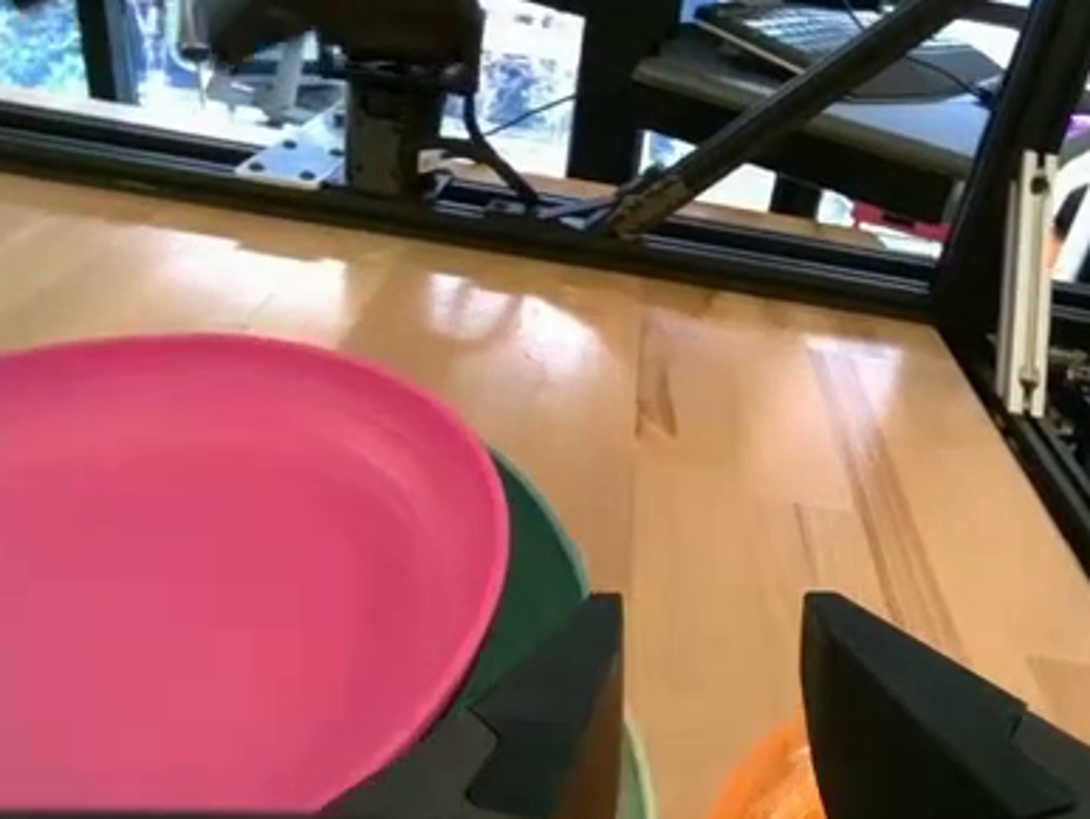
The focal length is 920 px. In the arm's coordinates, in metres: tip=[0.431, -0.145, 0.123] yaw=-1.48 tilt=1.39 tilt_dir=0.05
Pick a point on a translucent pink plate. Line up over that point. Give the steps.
Translucent pink plate: pixel (111, 563)
Going straight down, the gripper lands: below the image
Offset right in the image ≈ -0.125 m
Offset up in the image ≈ 0.102 m
Image right, in the arm's axes = (cos(yaw), sin(yaw)) = (cos(-1.48), sin(-1.48)) = (0.091, -0.996)
Image up, in the arm's axes = (-sin(yaw), cos(yaw)) = (0.996, 0.091)
Move = offset right × image right + offset up × image up = -0.125 × (0.091, -0.996) + 0.102 × (0.996, 0.091) = (0.090, 0.134) m
Target = tip + move = (0.431, -0.145) + (0.090, 0.134) = (0.521, -0.011) m
Length of the move = √(0.090² + 0.134²) = 0.161 m
Lined up to begin with (within 0.02 m)? 0.161 ≥ 0.02, so no
